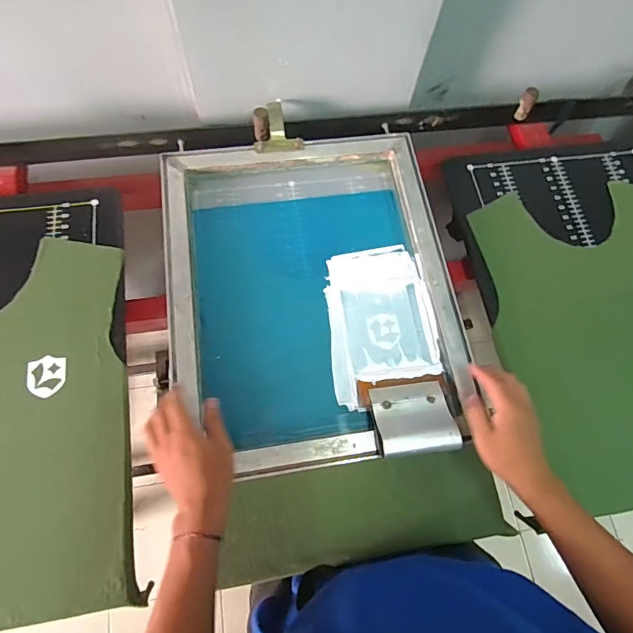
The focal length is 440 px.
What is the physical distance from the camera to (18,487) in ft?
1.920

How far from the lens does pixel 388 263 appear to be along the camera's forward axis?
2.300 ft

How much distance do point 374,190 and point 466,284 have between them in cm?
22.6

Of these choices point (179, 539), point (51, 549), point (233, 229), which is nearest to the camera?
point (179, 539)

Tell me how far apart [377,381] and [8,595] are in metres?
0.523

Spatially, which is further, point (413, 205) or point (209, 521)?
point (413, 205)

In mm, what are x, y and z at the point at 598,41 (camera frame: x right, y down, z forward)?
(838, -819, 1310)

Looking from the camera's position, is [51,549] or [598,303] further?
[598,303]

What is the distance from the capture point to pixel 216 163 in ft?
2.402

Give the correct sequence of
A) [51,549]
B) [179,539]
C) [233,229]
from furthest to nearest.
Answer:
[233,229] > [51,549] > [179,539]

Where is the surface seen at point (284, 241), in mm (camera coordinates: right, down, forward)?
(-52, -121, 715)

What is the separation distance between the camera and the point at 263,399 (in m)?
0.616

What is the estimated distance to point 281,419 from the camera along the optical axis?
1.998 ft

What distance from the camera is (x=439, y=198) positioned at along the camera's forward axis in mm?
796

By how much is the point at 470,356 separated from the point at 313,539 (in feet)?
1.072

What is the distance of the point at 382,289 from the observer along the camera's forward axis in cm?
68.4

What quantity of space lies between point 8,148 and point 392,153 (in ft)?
2.143

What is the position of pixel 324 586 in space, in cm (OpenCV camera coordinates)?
(0.9, 28.1, 45.8)

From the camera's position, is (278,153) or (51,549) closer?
(51,549)

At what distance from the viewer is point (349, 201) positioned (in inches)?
29.61

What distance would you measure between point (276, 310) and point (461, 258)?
33.6 centimetres

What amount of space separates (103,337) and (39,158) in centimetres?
37.5

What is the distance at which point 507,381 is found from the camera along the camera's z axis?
0.545 metres
